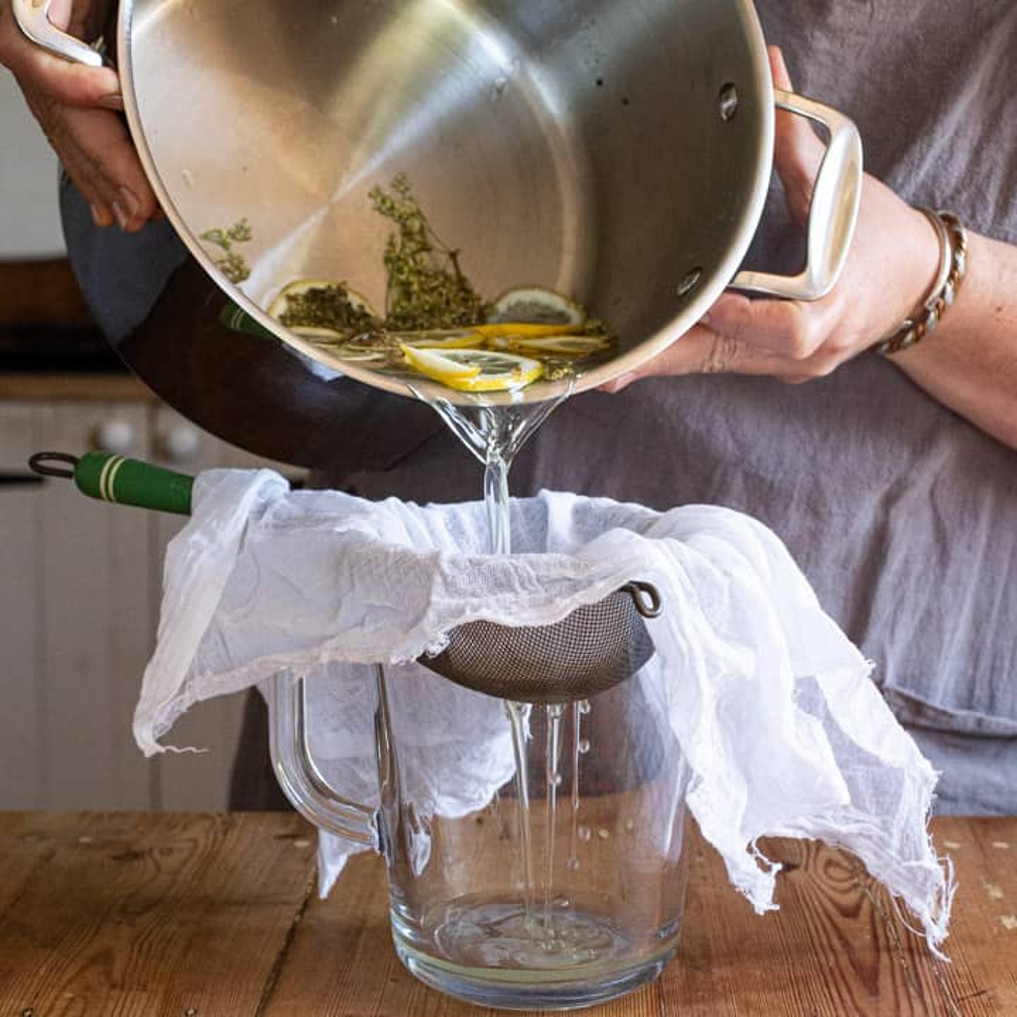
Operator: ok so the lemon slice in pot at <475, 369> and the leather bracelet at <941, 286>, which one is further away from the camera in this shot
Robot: That would be the leather bracelet.
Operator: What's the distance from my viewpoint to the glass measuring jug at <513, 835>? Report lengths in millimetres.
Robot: I'd estimate 1012 mm.
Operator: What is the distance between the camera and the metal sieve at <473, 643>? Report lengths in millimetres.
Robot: Around 966 mm.
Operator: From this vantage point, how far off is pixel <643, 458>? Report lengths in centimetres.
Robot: Somewhere near 127.7 cm.
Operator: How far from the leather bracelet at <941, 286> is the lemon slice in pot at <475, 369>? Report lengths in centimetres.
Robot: Just about 28.3 cm.
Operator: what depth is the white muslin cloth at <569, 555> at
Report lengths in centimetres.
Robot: 95.7 cm or so.
